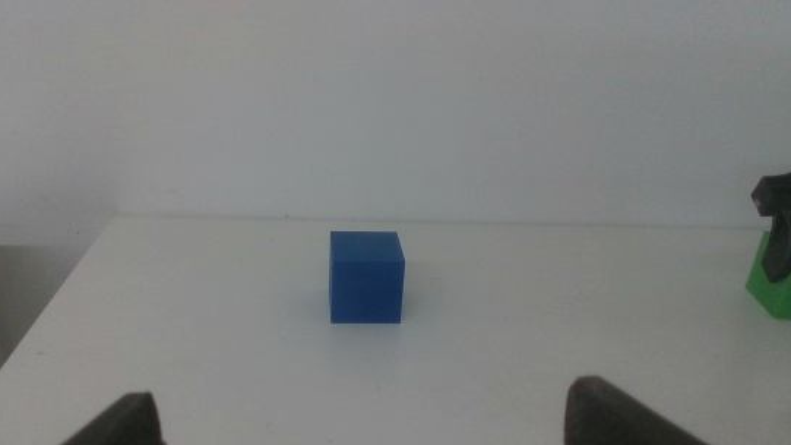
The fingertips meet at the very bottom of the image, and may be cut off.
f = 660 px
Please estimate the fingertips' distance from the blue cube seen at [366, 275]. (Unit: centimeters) I'd put it at 34.8 centimeters.
